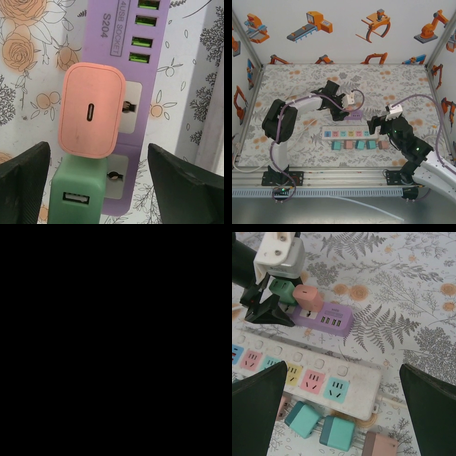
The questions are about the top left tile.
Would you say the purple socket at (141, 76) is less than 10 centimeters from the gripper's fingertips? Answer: Yes.
